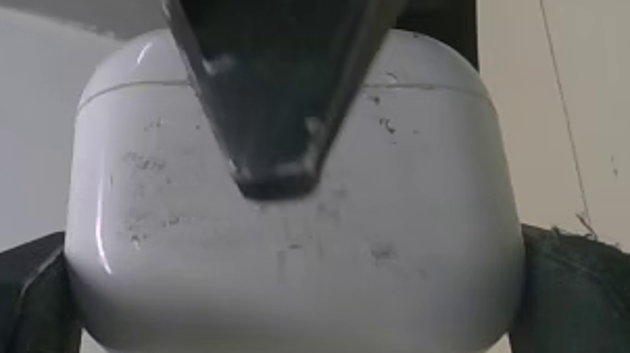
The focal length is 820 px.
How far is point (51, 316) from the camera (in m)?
0.084
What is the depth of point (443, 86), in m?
0.097
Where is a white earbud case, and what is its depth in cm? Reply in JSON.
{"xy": [165, 249], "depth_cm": 8.9}
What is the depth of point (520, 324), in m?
0.095
